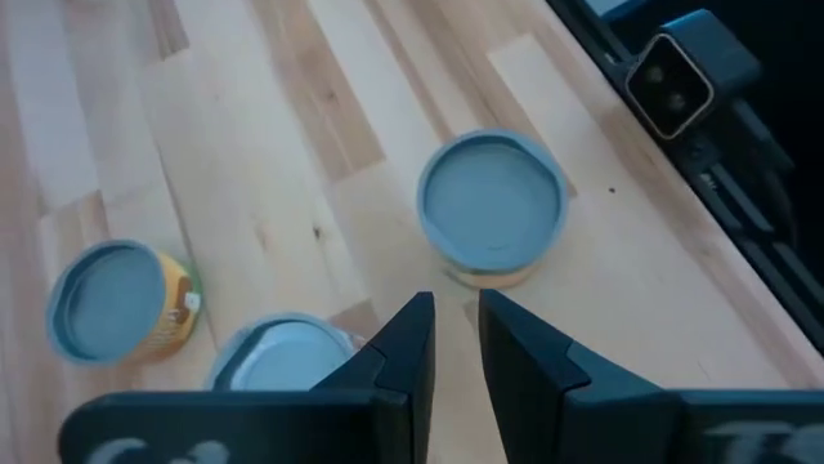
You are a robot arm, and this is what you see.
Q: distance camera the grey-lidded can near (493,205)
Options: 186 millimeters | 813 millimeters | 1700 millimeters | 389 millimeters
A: 186 millimeters
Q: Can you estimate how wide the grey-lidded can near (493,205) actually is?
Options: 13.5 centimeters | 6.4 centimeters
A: 6.4 centimeters
